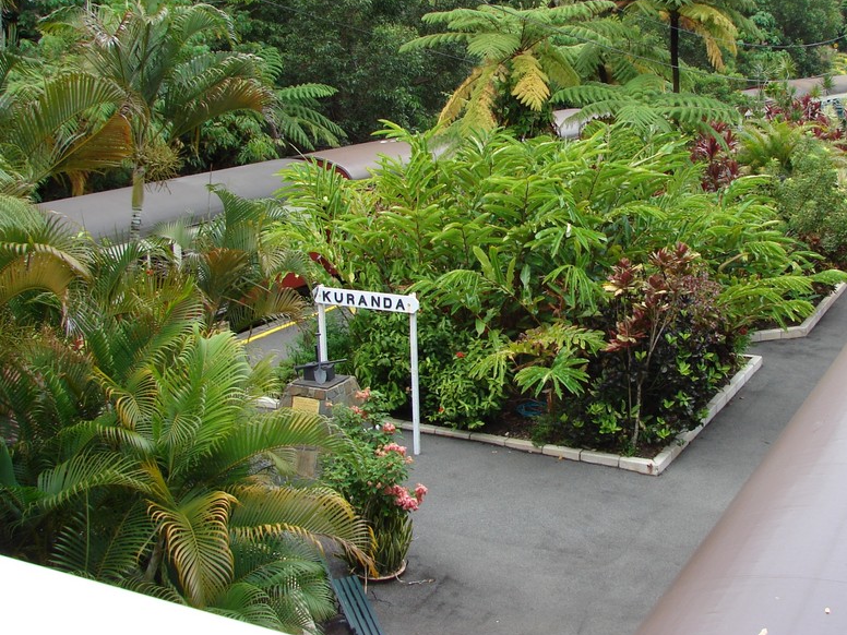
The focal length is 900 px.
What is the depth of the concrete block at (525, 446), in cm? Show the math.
Opposite edges: (504, 442), (542, 449)
True size ≈ 38.8 cm
Apparent size = √((542 − 504)² + (449 − 442)²) = 39 px
Depth = focal length × true size / apparent size = 900 × 38.8 / 39 = 895.4 cm
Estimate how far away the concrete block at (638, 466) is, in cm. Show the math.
Opposite edges: (618, 463), (652, 467)
True size ≈ 32.1 cm
Apparent size = √((652 − 618)² + (467 − 463)²) = 34 px
Depth = focal length × true size / apparent size = 900 × 32.1 / 34 = 849.7 cm
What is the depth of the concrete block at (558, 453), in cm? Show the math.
Opposite edges: (541, 450), (580, 455)
True size ≈ 38.2 cm
Apparent size = √((580 − 541)² + (455 − 450)²) = 39 px
Depth = focal length × true size / apparent size = 900 × 38.2 / 39 = 881.5 cm
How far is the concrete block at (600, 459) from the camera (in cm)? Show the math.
Opposite edges: (579, 455), (619, 461)
True size ≈ 39.0 cm
Apparent size = √((619 − 579)² + (461 − 455)²) = 40 px
Depth = focal length × true size / apparent size = 900 × 39.0 / 40 = 877.5 cm
